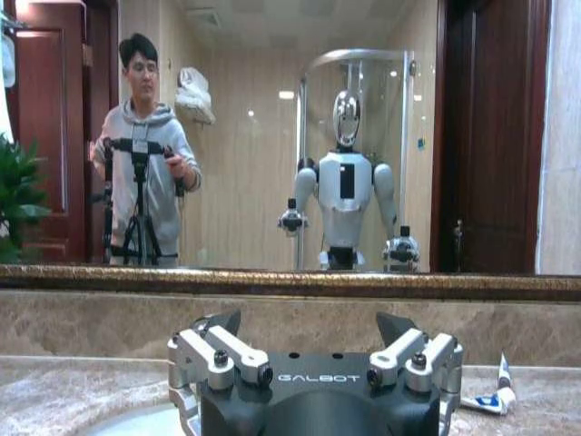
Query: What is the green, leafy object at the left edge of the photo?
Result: A plant.
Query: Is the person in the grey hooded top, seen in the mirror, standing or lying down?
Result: The person is standing.
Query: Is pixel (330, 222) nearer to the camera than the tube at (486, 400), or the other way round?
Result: the tube at (486, 400)
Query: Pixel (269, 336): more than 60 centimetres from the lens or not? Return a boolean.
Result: false
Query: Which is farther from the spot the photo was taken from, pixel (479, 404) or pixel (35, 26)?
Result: pixel (35, 26)
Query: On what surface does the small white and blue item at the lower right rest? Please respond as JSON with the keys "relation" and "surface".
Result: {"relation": "on", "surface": "countertop"}
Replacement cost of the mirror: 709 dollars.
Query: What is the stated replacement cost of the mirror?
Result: The stated replacement cost of the mirror is 709 dollars.
